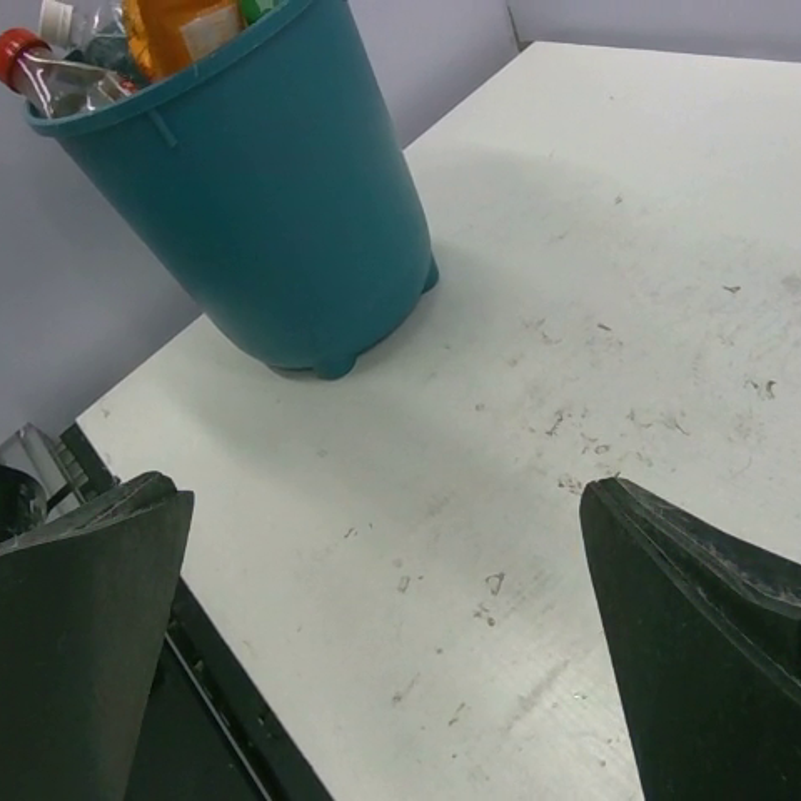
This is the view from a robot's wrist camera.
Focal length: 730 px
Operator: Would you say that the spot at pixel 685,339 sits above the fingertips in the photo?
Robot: yes
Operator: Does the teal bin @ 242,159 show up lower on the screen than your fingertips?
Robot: no
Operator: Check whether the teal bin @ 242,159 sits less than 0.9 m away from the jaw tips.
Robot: yes
